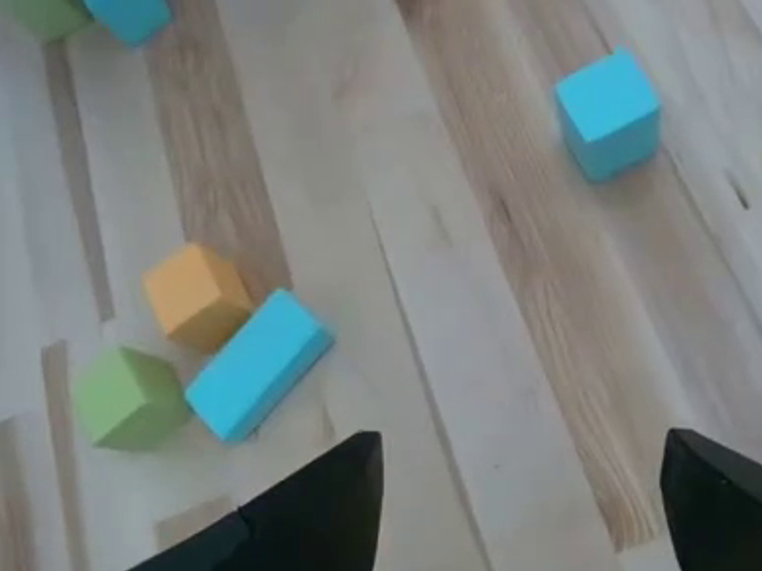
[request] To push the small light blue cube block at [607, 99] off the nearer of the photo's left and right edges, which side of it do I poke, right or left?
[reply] left
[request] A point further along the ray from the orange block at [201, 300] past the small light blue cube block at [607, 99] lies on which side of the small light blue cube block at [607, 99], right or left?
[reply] right
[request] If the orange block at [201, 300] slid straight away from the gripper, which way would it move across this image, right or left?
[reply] left
